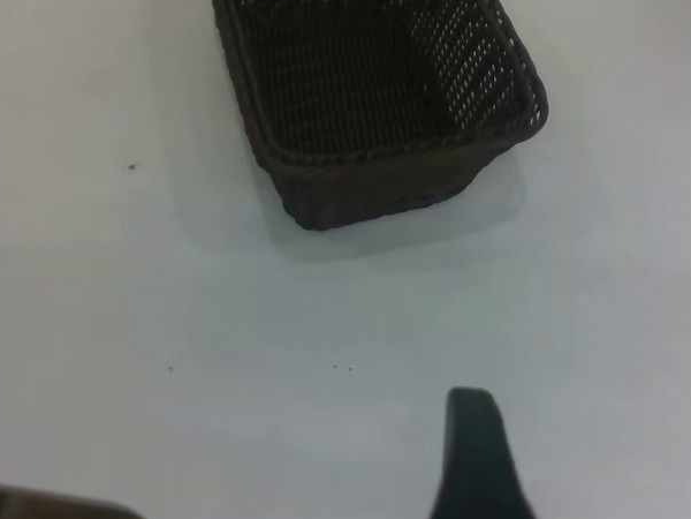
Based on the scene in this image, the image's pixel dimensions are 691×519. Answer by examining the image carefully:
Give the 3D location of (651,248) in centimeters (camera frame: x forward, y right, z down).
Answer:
(52.1, 22.5, -0.8)

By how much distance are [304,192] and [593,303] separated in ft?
0.721

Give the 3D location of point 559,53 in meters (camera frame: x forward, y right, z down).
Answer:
(0.627, 0.189, -0.182)

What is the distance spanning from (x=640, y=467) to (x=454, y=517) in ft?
1.308

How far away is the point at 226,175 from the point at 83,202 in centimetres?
10.7

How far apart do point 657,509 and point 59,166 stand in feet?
1.571

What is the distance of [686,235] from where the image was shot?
0.528 metres

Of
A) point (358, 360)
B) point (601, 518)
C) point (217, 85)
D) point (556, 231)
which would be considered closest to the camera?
point (601, 518)

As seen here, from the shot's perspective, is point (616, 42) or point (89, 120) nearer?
point (89, 120)

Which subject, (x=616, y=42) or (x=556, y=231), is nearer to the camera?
(x=556, y=231)

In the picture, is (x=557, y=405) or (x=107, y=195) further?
(x=107, y=195)

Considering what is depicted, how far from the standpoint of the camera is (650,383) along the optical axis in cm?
46.5

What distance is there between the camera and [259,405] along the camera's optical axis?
45.0 cm

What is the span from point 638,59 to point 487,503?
0.623 meters

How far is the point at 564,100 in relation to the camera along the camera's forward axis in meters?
0.597

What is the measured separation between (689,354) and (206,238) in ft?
1.131

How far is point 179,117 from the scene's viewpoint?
57.4 centimetres

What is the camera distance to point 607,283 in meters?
0.504

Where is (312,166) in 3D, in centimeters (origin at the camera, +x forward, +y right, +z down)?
(41.4, -1.9, -5.5)

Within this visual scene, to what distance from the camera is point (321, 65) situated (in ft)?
1.967

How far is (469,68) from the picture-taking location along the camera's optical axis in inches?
20.67

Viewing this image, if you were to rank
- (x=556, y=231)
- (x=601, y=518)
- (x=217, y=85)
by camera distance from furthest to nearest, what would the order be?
(x=217, y=85) → (x=556, y=231) → (x=601, y=518)

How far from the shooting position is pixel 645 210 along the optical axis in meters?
0.539
